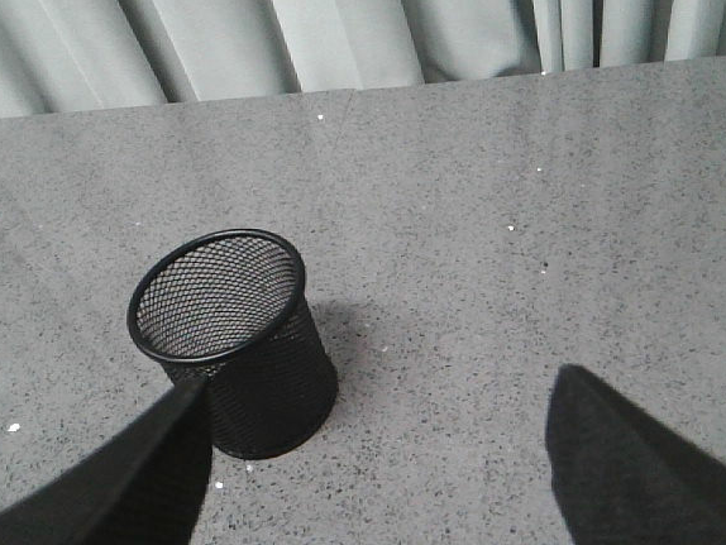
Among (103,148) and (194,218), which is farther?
(103,148)

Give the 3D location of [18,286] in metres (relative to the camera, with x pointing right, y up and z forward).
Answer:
(-0.273, -0.011, 0.505)

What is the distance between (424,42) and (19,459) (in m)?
0.505

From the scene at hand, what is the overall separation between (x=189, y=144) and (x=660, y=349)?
46.4 cm

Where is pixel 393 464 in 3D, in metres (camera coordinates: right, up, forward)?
(0.017, -0.102, 0.335)

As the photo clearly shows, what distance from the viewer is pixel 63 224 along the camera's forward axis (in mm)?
556

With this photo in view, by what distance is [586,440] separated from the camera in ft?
0.314

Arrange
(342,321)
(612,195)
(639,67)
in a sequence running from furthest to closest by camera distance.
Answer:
(639,67)
(612,195)
(342,321)

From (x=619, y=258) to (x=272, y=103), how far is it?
1.294 feet

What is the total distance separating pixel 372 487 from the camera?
32.8 centimetres

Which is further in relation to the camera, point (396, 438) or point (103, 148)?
point (103, 148)

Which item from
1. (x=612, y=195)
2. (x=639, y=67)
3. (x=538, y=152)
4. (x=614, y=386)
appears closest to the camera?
(x=614, y=386)

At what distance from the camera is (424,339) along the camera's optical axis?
1.278 feet

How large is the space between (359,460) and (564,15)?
44.8 centimetres

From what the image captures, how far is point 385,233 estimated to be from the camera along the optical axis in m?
0.468

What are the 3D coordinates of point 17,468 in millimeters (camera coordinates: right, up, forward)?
(-204, -115, 380)

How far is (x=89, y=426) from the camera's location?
391 mm

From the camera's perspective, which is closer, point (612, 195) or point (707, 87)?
point (612, 195)

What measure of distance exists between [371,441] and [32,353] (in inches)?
10.20

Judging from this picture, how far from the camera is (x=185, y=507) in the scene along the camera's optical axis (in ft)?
0.323

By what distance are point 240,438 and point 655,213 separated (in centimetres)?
31.2

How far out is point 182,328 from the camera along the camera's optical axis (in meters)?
0.357

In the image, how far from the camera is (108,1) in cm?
62.3
